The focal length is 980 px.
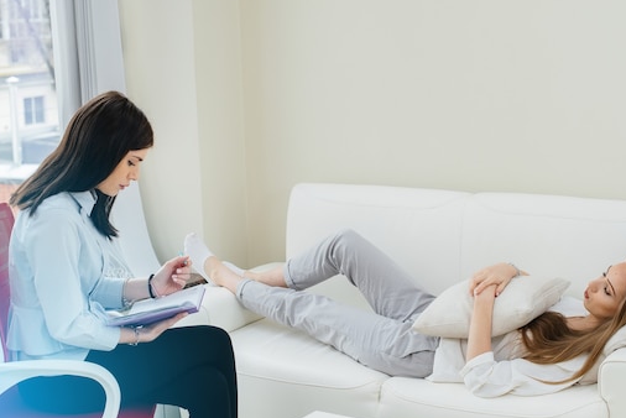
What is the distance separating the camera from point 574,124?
334cm

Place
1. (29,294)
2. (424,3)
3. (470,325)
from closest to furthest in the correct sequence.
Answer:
(29,294) → (470,325) → (424,3)

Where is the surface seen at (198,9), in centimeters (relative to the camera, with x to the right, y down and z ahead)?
(-45, -79, 388)

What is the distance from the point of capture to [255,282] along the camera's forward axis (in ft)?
11.4

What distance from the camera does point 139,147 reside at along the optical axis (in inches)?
100

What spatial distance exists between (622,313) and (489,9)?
4.10 ft

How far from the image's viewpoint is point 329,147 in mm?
3955

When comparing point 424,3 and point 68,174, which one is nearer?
point 68,174

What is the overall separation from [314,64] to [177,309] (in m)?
1.72

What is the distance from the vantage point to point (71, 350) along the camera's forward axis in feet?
8.00

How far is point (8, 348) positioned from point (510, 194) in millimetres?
1754

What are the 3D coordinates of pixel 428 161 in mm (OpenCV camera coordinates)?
(436, -180, 3691)

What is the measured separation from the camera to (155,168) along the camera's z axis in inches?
160

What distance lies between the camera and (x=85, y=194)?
2.53 metres

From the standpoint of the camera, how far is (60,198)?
246cm

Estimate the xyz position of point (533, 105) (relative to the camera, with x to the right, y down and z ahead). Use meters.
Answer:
(0.77, -0.36, 3.41)

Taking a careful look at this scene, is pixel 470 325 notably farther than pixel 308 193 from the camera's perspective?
No

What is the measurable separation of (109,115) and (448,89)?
1516 mm

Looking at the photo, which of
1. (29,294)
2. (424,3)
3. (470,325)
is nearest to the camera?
(29,294)

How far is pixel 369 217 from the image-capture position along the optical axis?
3.55 m

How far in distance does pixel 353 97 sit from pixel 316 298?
91cm

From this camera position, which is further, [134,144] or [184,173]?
[184,173]

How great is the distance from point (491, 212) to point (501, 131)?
367mm
